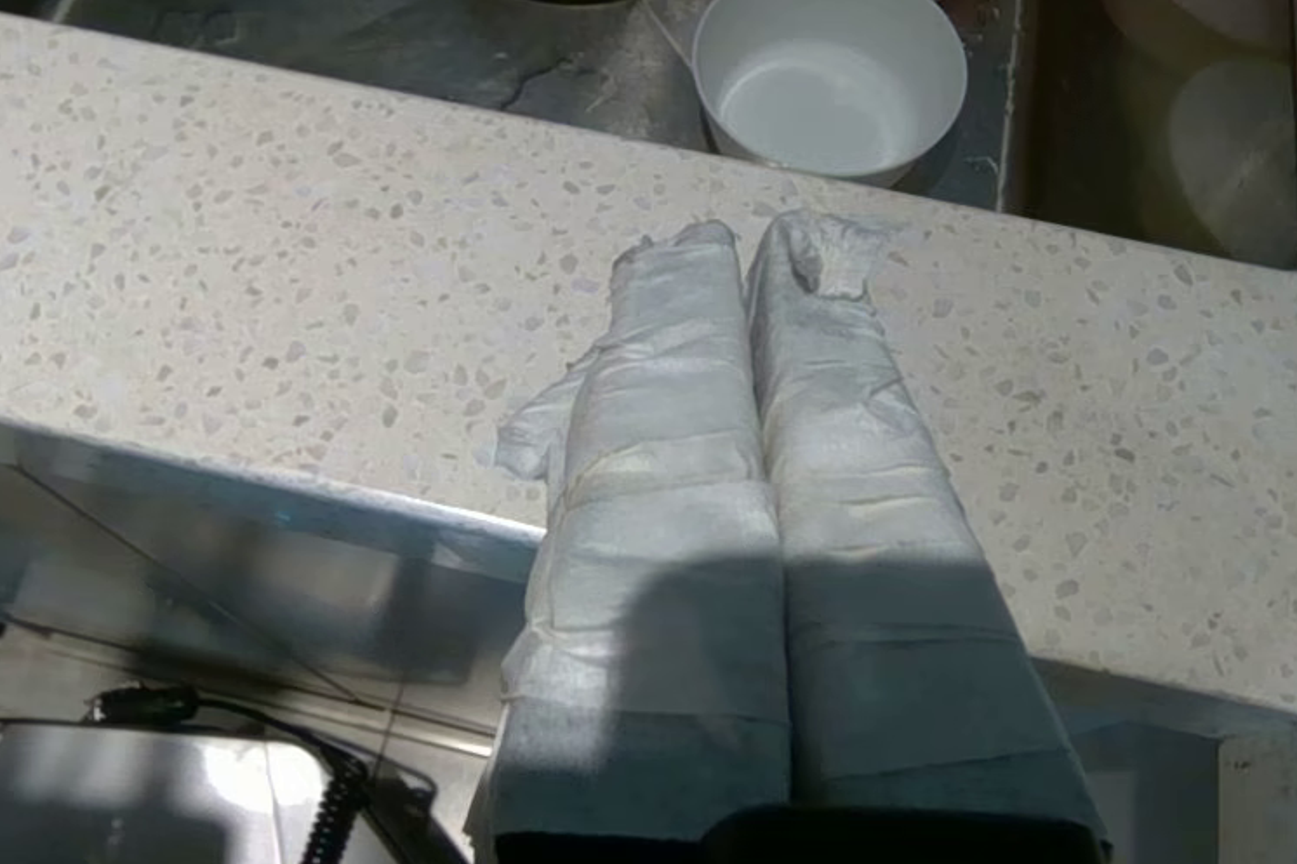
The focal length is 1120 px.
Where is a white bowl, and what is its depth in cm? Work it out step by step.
Location: (830, 58)
Edges: (695, 41), (963, 90)
Apparent span = √((963 − 695)² + (90 − 41)²) = 272 px
Physical span ≈ 12.6 cm
Depth = focal length × physical span ÷ apparent span = 1120 × 12.6 ÷ 272 = 51.9 cm
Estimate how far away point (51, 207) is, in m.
0.25
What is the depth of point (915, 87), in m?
0.53
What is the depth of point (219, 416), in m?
0.23
